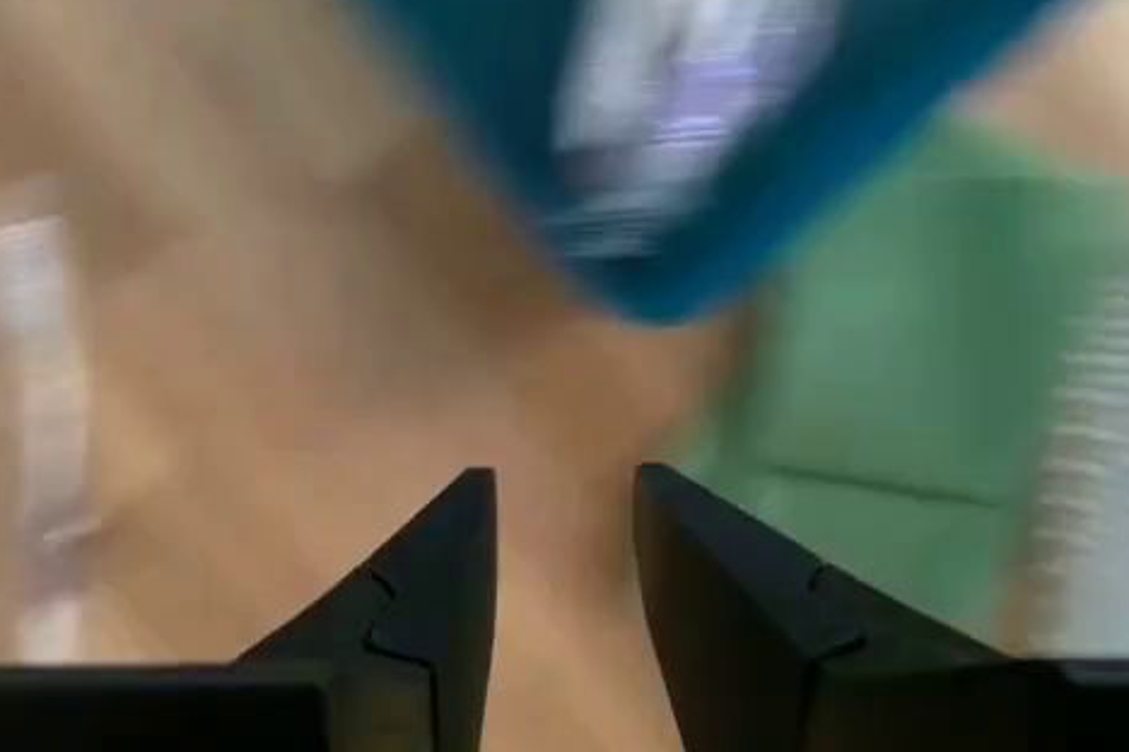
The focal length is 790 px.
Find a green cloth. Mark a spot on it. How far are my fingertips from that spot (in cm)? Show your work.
Where the fingertips would meet: at (577, 492), depth ≈ 10.9 cm
Green cloth: at (869, 435), depth ≈ 22.7 cm
Ahead = object depth - fingertip depth = 22.7 - 10.9 = 11.8 cm
Right of the fingertips ≈ 9.6 cm
Down from the fingertips ≈ 0.3 cm
Distance = sqrt(ahead^2 + right^2 + down^2) = sqrt(11.8^2 + 9.6^2 + 0.3^2) = 15.2 cm
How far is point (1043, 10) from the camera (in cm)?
17.5
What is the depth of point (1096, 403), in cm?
22.9
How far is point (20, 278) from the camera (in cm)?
21.3
